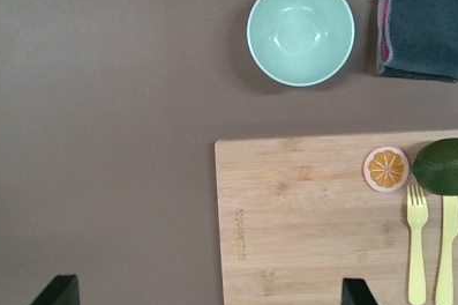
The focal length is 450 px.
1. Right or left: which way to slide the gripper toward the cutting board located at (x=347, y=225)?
Right
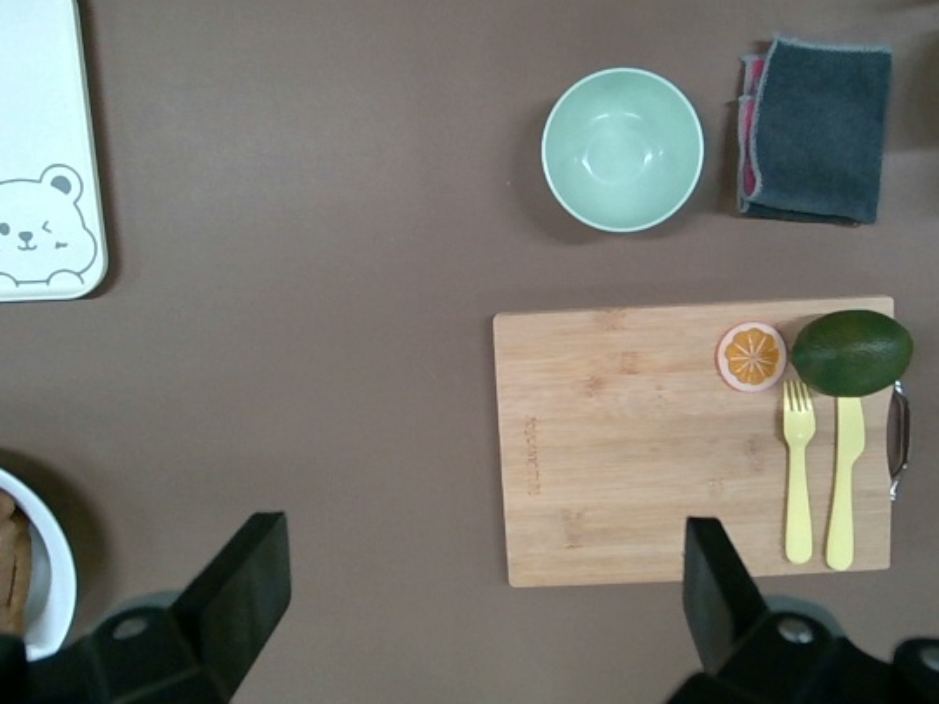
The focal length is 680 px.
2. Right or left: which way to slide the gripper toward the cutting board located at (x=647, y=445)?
Right
